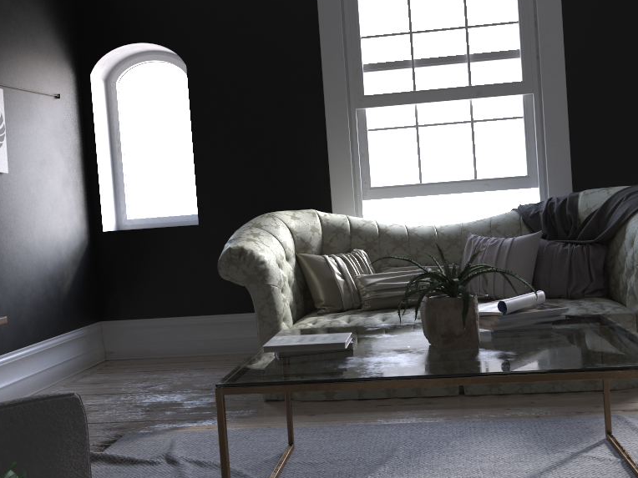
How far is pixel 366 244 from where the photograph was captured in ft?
17.1

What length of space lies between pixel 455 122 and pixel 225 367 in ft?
8.48

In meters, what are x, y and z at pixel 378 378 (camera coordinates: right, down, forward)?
(0.18, 0.43, 2.28)

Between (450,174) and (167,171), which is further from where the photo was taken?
(167,171)

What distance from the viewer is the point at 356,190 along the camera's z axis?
5.84 metres

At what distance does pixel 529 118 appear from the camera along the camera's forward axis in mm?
5668

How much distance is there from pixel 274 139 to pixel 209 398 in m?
2.31

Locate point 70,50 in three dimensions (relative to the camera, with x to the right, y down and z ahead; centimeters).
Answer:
(-202, -154, 610)

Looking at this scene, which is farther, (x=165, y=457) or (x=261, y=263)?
(x=261, y=263)

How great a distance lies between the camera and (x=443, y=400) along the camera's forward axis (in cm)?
412

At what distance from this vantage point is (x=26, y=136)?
5331 millimetres

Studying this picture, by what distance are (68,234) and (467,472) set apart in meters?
3.97

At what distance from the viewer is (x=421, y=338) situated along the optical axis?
2.92m

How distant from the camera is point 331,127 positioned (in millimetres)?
5808

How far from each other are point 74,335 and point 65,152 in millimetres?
1444

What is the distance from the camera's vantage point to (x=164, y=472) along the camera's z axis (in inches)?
128

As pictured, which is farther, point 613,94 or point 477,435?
point 613,94

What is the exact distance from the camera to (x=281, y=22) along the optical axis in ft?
19.6

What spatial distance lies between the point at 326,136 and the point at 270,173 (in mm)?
576

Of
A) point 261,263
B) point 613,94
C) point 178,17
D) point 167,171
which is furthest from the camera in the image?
point 167,171

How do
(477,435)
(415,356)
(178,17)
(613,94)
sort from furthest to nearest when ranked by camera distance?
(178,17), (613,94), (477,435), (415,356)

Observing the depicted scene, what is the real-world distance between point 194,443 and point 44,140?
2969 mm

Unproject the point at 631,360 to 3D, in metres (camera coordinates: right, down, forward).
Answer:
(0.96, 0.37, 2.25)
